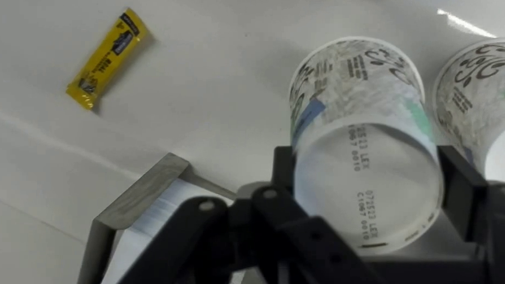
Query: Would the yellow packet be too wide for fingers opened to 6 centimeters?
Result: no
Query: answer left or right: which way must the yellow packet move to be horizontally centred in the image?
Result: right
